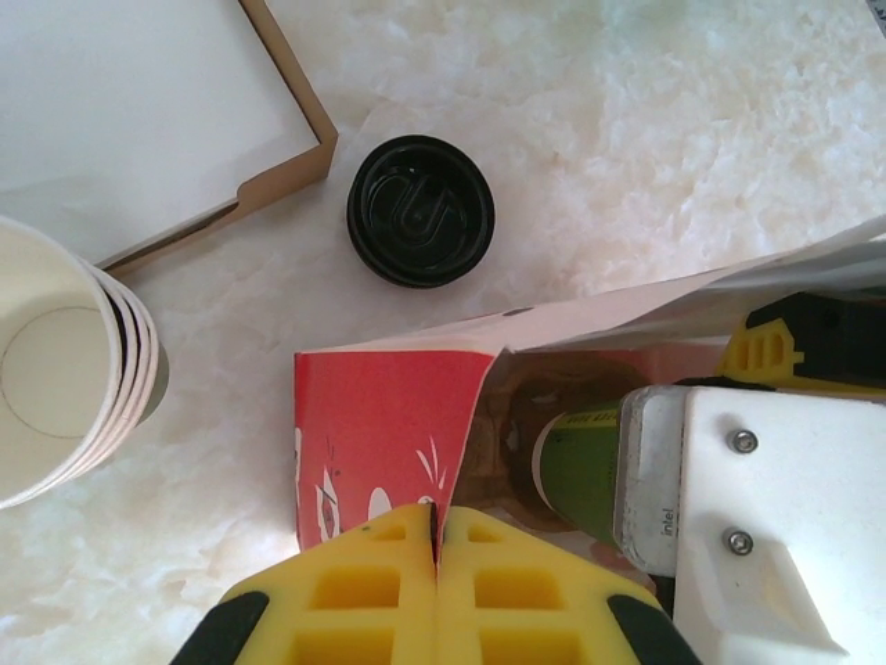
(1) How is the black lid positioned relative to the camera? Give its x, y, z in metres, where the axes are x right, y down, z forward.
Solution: -0.009, -0.085, 0.340
